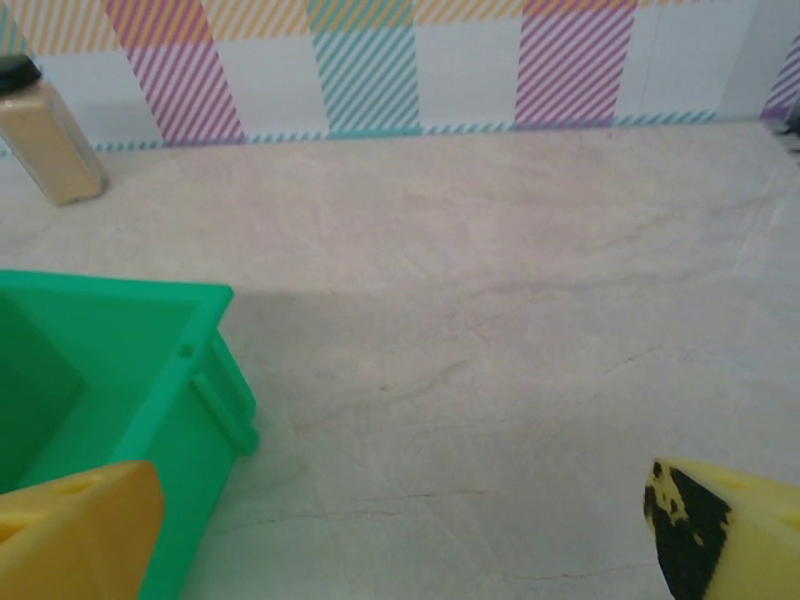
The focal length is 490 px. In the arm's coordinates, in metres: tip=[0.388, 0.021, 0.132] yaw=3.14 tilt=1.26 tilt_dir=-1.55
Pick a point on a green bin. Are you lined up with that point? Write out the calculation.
Green bin: at (111, 374)
Going straight down, the gripper lands: below the picture
Offset right in the picture ~ -0.160 m
Offset up in the picture ~ 0.116 m
Picture right, in the arm's axes = (cos(yaw), sin(yaw)) = (cos(3.14), sin(3.14)) = (-1.000, 0.002)
Picture up, in the arm's axes = (-sin(yaw), cos(yaw)) = (-0.002, -1.000)
Move = offset right * picture right + offset up * picture up = -0.160 * (-1.000, 0.002) + 0.116 * (-0.002, -1.000) = (0.160, -0.116) m
Goal = tip + move = (0.388, 0.021) + (0.160, -0.116) = (0.548, -0.095) m
Distance to move = sqrt(0.160**2 + (-0.116)**2) = 0.198 m
Lined up (within 0.02 m)? 0.198 >= 0.02, so no
